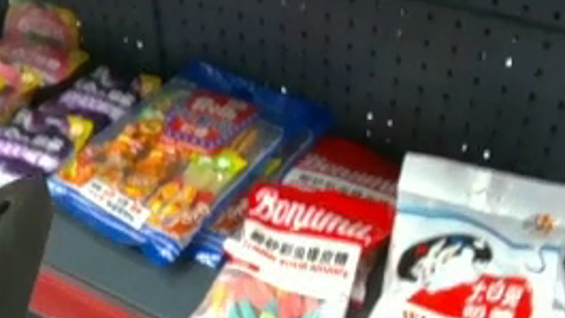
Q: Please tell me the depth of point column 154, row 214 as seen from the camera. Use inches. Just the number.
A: 23.4
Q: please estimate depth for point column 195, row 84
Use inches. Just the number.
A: 29.1
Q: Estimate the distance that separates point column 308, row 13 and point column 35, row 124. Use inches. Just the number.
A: 12.1
